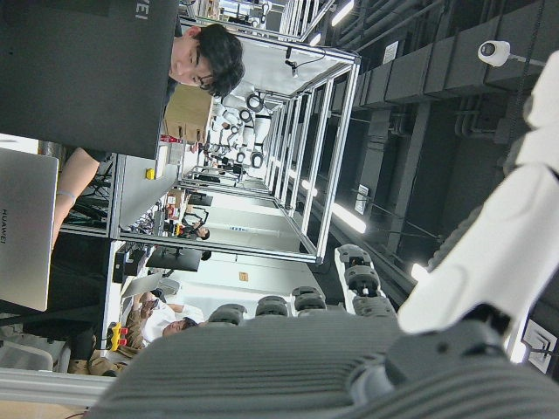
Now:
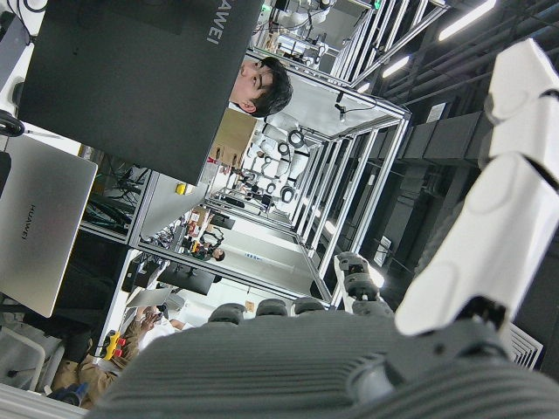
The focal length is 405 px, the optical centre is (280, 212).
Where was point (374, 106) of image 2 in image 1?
[323, 55]
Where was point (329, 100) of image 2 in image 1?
[280, 58]
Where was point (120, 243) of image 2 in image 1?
[101, 237]
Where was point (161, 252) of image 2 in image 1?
[144, 238]
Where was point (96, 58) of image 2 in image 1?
[32, 54]
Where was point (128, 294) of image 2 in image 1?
[121, 285]
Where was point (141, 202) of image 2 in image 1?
[113, 194]
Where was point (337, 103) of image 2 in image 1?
[287, 59]
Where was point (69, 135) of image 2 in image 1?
[24, 133]
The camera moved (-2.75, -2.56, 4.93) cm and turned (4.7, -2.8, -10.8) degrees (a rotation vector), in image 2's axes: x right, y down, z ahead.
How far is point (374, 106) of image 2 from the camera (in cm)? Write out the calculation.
Match in image 1: (323, 55)
Lens distortion: small
With the camera's turn undone = (323, 55) rotated by (-4.7, 2.8, 10.8) degrees = (367, 103)
Shift in x = 367 - 374 = -7 px, too small to triangulate
Estimated depth ≈ 217.9 cm
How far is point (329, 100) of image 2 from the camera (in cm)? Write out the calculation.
Match in image 1: (280, 58)
Lens distortion: small
With the camera's turn undone = (280, 58) rotated by (-4.7, 2.8, 10.8) degrees = (325, 99)
Shift in x = 325 - 329 = -4 px, too small to triangulate
Estimated depth ≈ 246.2 cm
